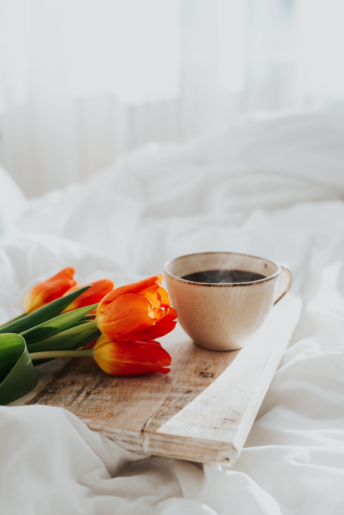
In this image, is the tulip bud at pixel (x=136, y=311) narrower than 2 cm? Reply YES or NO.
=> NO.
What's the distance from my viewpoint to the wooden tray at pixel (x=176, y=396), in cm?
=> Estimated at 44.2 cm.
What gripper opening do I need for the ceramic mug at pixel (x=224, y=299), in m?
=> Probably around 0.100 m.
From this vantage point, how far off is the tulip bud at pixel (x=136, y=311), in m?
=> Its depth is about 0.429 m.
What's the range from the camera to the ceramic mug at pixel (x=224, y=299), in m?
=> About 0.483 m.
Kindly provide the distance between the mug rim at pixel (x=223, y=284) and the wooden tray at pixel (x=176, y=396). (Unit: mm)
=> I get 98 mm.
